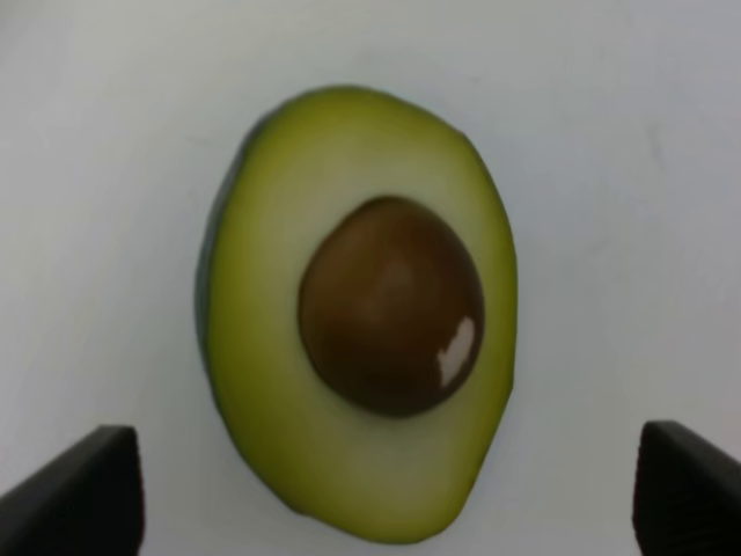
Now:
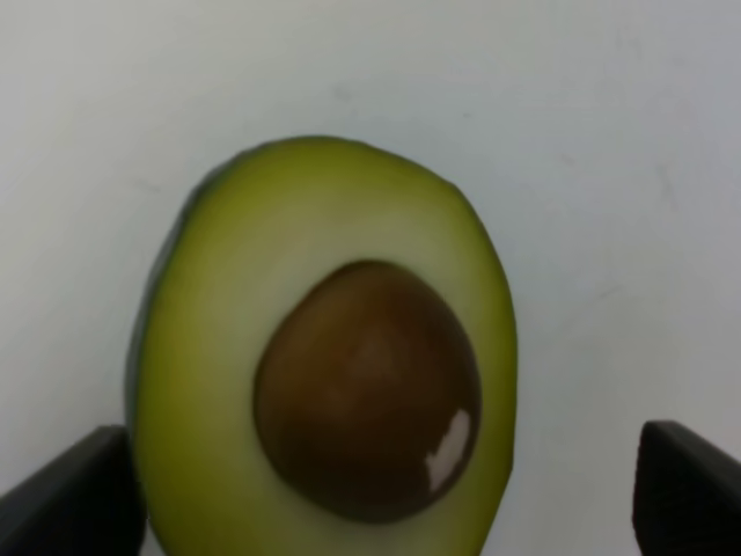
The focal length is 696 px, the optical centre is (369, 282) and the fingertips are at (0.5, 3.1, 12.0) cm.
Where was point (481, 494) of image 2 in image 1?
[486, 404]
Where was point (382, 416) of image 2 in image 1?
[402, 319]
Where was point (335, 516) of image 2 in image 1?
[362, 409]
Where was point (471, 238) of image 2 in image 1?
[477, 181]
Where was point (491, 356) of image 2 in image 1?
[495, 288]
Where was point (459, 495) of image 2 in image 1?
[465, 397]
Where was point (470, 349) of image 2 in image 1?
[476, 271]
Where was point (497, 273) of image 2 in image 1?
[499, 213]
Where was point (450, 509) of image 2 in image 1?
[458, 409]
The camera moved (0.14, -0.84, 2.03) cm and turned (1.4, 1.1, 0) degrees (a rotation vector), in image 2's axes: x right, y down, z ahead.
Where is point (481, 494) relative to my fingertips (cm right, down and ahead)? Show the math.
In image 1: (486, 404)
Lens distortion: small
Corrected for the turn = (486, 404) rotated by (-1.4, -1.1, 0) degrees = (473, 421)
Disparity in y = 421 - 494 = -73 px
Pixels from centre = 421 - 282 = 139 px
Depth = (focal length * move down - pixels from centre * move ahead) / disparity = (696 * (-0.84) - 139 * 2.03) / (-73) = (-584.64 - 282.17) / (-73) = -866.81 / (-73) = 11.9 cm
Right of the camera = (x - centre x) * depth / focal length = (481 - 369) * 11.9 / 696 = 1.9 cm
Down from the camera = (y - centre y) * depth / focal length = (494 - 282) * 11.9 / 696 = 3.6 cm
From the fingertips = (right, down, depth) - fingertips = (1.9, 3.6, 11.9) - (0.5, 3.1, 12.0) = (1.4, 0.5, -0.1) cm
Between the fingers? yes
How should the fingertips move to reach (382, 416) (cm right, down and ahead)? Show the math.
In image 1: (402, 319)
Lens distortion: small
Corrected for the turn = (402, 319) rotated by (-1.4, -1.1, 0) degrees = (389, 336)
Disparity in y = 336 - 416 = -80 px
Pixels from centre = 336 - 282 = 54 px
Depth = (focal length * move down - pixels from centre * move ahead) / disparity = (696 * (-0.84) - 54 * 2.03) / (-80) = (-584.64 - 109.62) / (-80) = -694.26 / (-80) = 8.7 cm
Right of the camera = (x - centre x) * depth / focal length = (382 - 369) * 8.7 / 696 = 0.2 cm
Down from the camera = (y - centre y) * depth / focal length = (416 - 282) * 8.7 / 696 = 1.7 cm
From the fingertips = (right, down, depth) - fingertips = (0.2, 1.7, 8.7) - (0.5, 3.1, 12.0) = (-0.3, -1.4, -3.3) cm
Between the fingers? no
